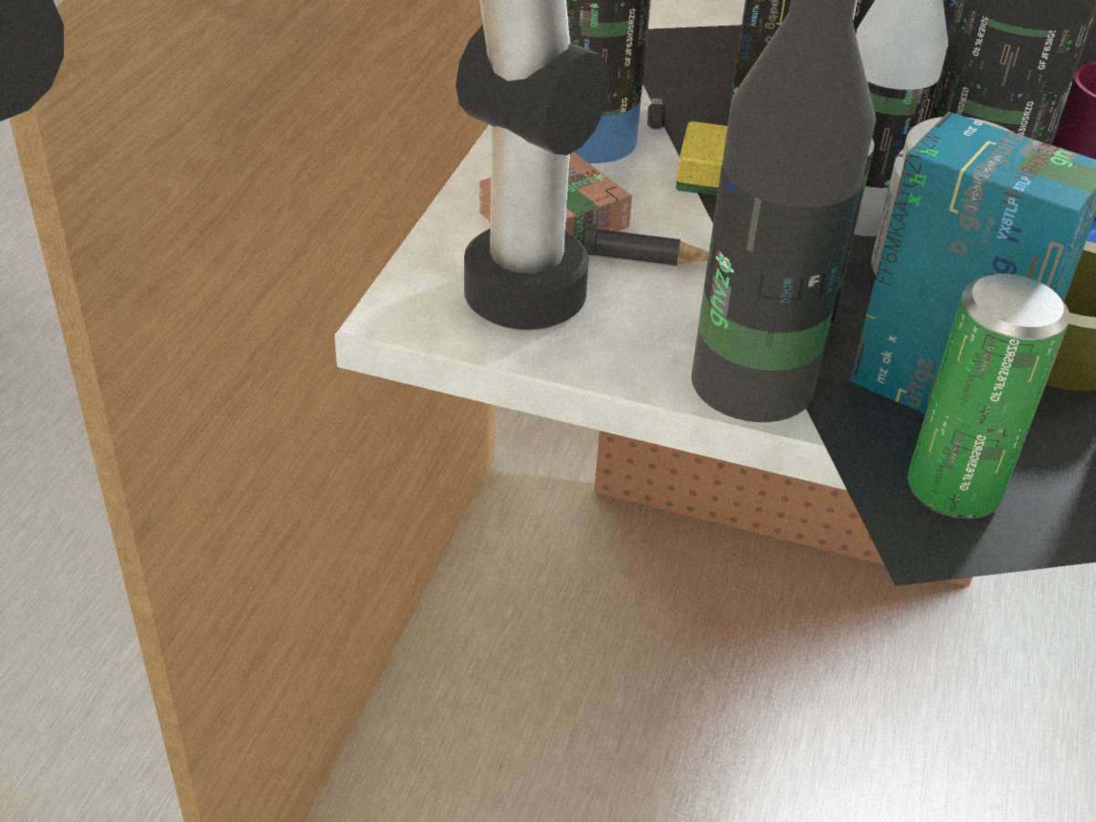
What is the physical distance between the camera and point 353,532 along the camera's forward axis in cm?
152.8

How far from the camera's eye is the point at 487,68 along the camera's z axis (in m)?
0.76

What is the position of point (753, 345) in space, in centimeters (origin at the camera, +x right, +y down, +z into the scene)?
(11.7, -3.7, 75.8)

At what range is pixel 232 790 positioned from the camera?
53.24 inches

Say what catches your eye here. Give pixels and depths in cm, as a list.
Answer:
- can [986, 394]: 67.7 cm
- plug [656, 114]: 105.1 cm

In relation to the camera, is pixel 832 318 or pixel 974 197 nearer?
pixel 974 197

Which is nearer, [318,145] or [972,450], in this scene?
[972,450]

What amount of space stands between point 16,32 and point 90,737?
1.33 m

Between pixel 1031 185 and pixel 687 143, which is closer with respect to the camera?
pixel 1031 185

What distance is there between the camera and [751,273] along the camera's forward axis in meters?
0.73

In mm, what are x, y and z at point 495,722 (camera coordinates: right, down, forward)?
(-68, 405, 1727)

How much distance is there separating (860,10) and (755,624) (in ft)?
3.45

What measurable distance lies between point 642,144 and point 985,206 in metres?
0.38

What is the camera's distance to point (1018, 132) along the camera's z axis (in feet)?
2.98

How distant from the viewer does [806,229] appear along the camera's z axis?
70.4 cm

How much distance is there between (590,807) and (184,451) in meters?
0.80

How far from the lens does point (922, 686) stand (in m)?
1.80

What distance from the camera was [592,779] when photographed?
1668 mm
